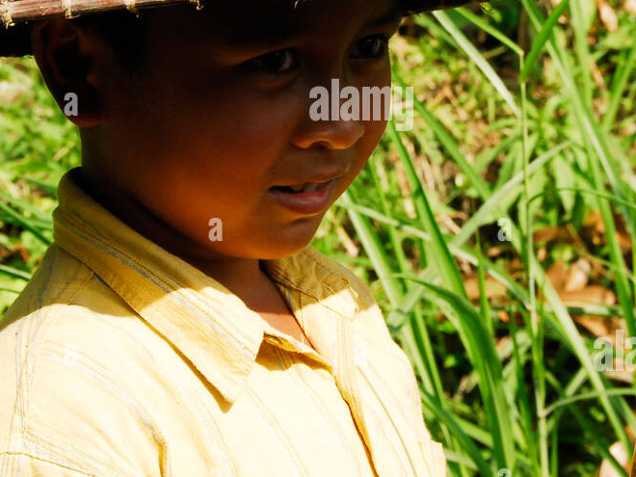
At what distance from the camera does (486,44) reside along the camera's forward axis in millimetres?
3057

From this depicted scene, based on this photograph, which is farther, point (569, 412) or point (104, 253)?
point (569, 412)

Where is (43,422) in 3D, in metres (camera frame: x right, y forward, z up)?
(-0.22, 0.90, -0.14)

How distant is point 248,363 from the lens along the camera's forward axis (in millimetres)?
1047

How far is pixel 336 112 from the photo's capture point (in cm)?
100

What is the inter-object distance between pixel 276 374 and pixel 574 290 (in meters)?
1.37

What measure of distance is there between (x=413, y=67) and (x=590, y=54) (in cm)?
46

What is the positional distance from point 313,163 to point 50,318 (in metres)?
0.27

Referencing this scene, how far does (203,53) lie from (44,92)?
1895 mm

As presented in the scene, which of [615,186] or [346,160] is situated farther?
[615,186]

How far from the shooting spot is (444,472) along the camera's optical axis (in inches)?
53.3

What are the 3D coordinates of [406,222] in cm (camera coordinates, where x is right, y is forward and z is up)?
(16, 200, 3)

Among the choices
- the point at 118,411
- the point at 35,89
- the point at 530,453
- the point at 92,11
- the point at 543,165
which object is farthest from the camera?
the point at 35,89

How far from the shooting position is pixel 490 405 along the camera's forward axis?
1718 mm

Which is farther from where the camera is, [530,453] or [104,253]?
[530,453]

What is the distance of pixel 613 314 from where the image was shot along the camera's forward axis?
2109 millimetres

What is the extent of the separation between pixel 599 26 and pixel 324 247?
46.2 inches

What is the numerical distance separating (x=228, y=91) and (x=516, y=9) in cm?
211

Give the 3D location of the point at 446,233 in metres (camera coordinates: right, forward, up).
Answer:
(0.28, 2.44, 0.01)

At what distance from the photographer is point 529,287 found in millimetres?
1847

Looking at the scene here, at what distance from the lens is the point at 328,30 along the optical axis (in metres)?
0.98

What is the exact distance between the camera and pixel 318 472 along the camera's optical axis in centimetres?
107

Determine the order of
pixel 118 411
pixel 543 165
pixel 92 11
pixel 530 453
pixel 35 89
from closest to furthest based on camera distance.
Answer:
pixel 92 11 → pixel 118 411 → pixel 530 453 → pixel 543 165 → pixel 35 89
